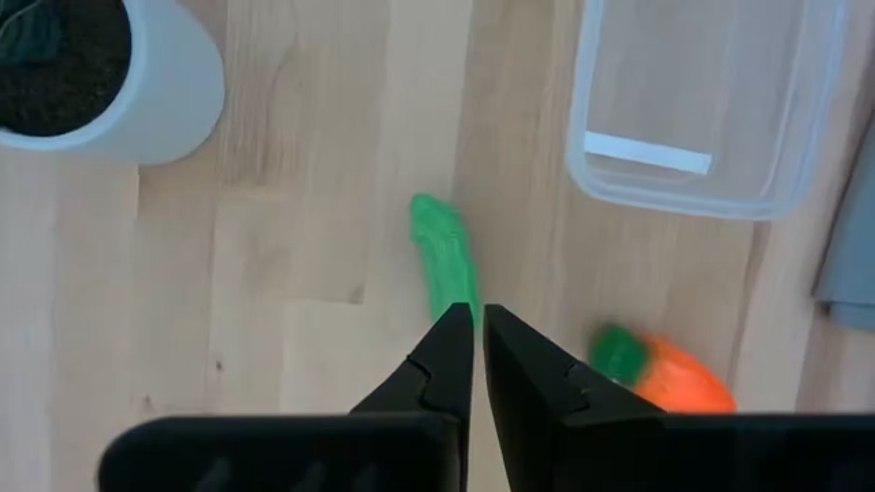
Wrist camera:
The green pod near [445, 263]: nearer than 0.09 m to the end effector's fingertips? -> Nope.
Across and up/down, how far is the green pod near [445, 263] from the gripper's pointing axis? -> Left 0.008 m, then down 0.041 m.
